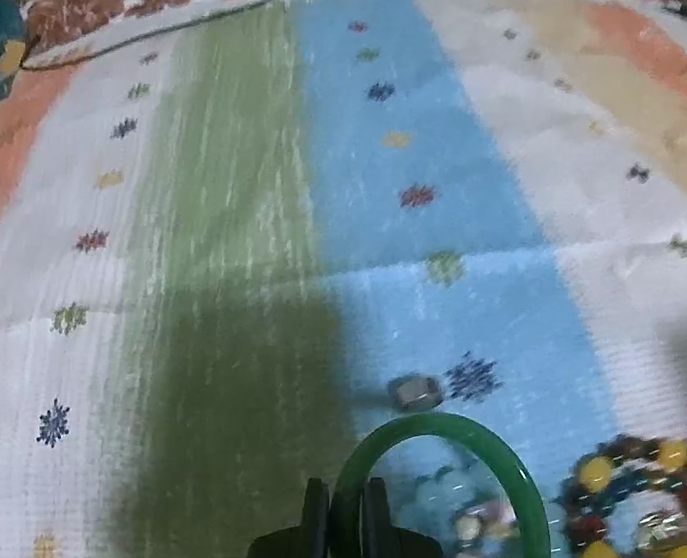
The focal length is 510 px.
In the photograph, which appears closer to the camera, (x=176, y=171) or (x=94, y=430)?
(x=94, y=430)

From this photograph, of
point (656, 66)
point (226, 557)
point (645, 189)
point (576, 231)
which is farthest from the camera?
point (656, 66)

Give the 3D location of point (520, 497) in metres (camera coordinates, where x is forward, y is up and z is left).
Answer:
(0.115, -0.055, -0.046)

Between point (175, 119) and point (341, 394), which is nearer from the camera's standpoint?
point (341, 394)

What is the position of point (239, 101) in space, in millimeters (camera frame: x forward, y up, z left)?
(350, 133, 75)

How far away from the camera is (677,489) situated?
0.162m

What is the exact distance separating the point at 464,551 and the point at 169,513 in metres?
0.113

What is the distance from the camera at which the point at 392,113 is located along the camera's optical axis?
0.328m

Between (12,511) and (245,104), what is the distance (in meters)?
0.295

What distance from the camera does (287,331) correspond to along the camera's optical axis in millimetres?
223

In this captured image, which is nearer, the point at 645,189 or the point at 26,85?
the point at 645,189

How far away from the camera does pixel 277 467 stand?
18.2 cm

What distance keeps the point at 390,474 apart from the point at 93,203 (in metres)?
0.244

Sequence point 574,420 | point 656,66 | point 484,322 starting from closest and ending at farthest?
point 574,420
point 484,322
point 656,66

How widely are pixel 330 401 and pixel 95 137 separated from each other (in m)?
0.282

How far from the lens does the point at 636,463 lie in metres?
0.172

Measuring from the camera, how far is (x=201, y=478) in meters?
0.179

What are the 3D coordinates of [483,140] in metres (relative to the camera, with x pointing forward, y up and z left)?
(0.305, 0.091, -0.087)

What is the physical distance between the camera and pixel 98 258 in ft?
0.848

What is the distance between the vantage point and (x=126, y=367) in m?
0.212

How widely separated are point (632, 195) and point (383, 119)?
0.540 ft

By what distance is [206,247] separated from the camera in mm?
259

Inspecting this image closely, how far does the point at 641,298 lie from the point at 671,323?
2.0 centimetres
